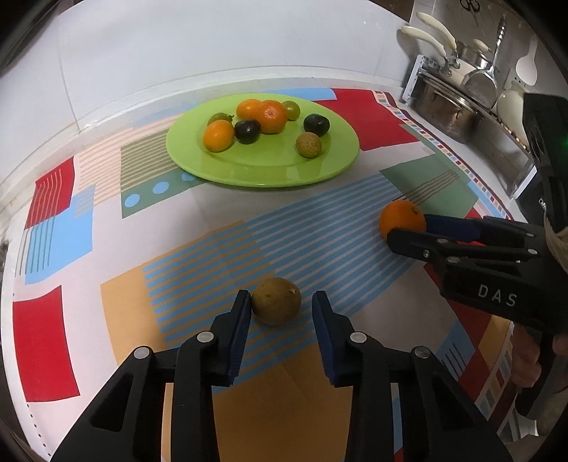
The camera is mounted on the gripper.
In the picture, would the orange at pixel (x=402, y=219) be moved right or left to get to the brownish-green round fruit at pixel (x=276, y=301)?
left

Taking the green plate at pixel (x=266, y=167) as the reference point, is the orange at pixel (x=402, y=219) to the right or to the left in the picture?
right

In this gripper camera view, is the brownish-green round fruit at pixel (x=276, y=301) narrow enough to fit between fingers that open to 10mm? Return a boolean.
false

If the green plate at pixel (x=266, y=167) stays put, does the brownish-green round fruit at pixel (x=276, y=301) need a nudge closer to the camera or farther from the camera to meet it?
farther

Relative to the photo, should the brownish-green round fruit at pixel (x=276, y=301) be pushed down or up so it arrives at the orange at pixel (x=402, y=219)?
up

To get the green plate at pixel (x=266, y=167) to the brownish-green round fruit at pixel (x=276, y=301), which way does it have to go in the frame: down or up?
down

